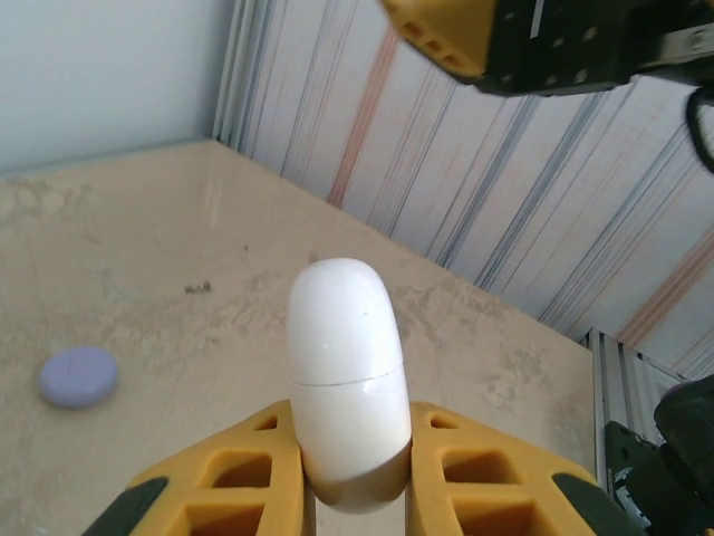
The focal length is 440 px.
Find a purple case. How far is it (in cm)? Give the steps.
Position in the image: (78, 376)
Edges: (74, 347), (82, 408)
Span in pixels = √((82 − 74)² + (408 − 347)²) = 62 px
Physical span ≈ 4.7 cm
Depth = focal length × physical span ÷ span in pixels = 440 × 4.7 ÷ 62 = 33.4 cm
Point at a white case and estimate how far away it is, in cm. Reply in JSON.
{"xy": [340, 370], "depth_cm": 6.7}
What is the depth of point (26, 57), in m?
0.54
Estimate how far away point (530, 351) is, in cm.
56.4
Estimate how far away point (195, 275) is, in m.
0.47
